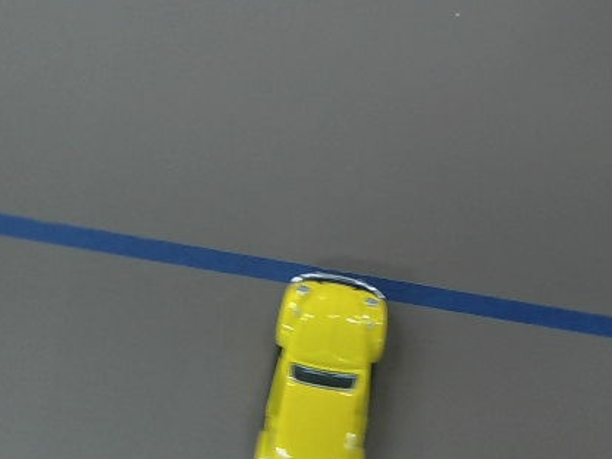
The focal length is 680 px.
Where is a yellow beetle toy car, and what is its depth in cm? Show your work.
Location: (332, 316)
Edge pixels: (272, 388), (369, 404)
Apparent span = √((369 - 272)² + (404 - 388)²) = 98 px
True span ≈ 4.4 cm
Depth = focal length · true span / apparent span = 680 · 4.4 / 98 = 30.5 cm
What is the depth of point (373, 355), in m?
0.30
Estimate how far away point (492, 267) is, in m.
0.33
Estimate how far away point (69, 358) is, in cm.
31.9
